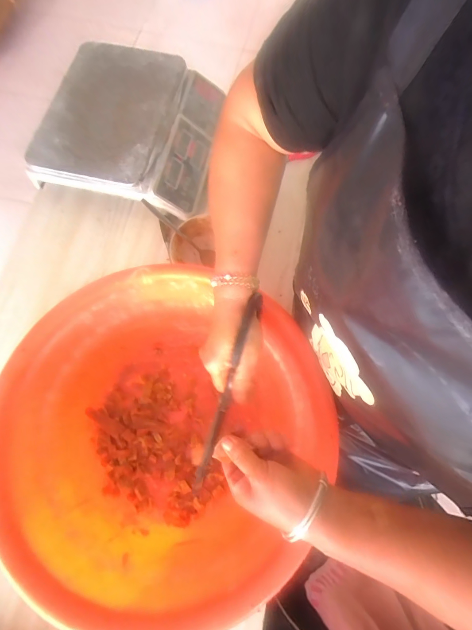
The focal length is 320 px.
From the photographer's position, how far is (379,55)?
0.596 ft

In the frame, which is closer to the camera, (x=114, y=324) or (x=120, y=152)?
(x=114, y=324)

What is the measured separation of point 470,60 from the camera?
0.489 ft

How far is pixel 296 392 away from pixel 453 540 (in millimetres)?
226

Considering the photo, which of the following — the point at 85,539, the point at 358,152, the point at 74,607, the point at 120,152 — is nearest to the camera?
the point at 358,152

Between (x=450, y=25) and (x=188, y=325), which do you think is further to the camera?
(x=188, y=325)

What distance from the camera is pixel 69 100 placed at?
24.74 inches

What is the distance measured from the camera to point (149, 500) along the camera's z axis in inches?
20.15

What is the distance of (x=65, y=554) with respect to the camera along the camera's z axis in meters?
0.395

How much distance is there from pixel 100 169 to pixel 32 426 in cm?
45.7

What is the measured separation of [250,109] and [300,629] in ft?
2.688

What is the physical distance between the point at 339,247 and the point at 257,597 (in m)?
0.367

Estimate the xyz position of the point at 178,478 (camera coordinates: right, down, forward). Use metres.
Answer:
(-0.093, 0.262, 0.513)

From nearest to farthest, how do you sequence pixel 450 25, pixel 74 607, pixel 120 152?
pixel 450 25 < pixel 74 607 < pixel 120 152

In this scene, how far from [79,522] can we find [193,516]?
161mm

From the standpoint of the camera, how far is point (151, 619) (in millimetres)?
344

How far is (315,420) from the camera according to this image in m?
0.413

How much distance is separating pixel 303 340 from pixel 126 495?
376 millimetres

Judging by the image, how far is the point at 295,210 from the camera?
66.4cm

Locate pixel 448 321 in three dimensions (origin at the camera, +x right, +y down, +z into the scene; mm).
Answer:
(98, 3, 148)

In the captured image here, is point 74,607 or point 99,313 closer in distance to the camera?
point 74,607

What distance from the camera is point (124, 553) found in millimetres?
430

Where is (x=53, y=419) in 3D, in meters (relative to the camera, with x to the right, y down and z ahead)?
(-0.272, 0.156, 0.477)
